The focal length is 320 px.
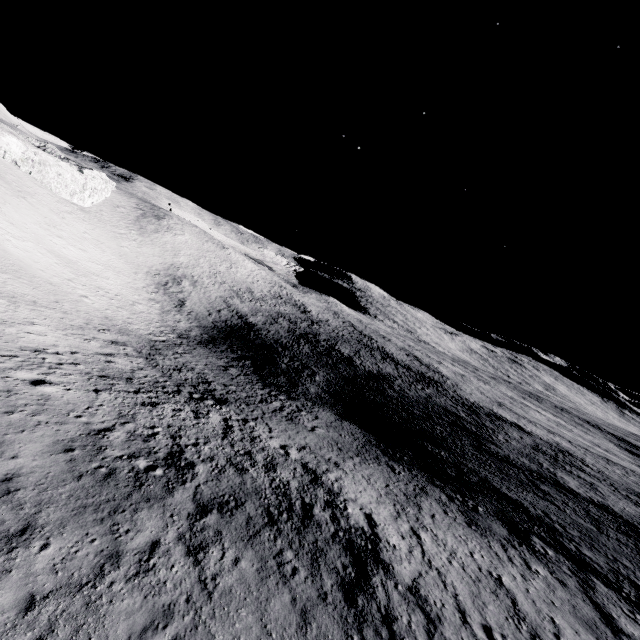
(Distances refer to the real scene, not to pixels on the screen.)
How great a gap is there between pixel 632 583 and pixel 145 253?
3396 inches

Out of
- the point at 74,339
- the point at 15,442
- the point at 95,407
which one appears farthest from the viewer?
the point at 74,339

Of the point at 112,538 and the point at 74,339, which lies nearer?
the point at 112,538

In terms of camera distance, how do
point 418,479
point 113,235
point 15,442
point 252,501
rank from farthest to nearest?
point 113,235 → point 418,479 → point 252,501 → point 15,442

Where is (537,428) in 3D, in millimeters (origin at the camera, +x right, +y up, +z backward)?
(46601, -23247, -68562)

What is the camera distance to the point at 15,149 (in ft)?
183

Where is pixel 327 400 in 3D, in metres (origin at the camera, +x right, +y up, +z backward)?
(1.04, -11.19, -44.50)

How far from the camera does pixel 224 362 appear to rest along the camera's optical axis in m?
46.6

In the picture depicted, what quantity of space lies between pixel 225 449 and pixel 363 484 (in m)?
9.74

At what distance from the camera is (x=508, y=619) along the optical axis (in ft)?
43.8

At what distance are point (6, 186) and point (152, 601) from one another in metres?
64.4

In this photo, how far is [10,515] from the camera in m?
9.07

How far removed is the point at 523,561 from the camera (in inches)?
739

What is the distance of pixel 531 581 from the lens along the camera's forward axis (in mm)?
16938

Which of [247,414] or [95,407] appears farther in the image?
[247,414]

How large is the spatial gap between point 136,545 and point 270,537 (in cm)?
503

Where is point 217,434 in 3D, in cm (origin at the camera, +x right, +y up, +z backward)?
(-682, -762, -2130)

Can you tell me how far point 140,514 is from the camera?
11211mm

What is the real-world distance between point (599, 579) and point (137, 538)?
86.3 feet

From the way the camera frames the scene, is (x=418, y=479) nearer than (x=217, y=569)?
No

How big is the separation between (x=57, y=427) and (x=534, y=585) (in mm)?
24663

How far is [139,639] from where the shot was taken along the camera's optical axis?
7.43 metres

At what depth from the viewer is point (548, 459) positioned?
148 feet
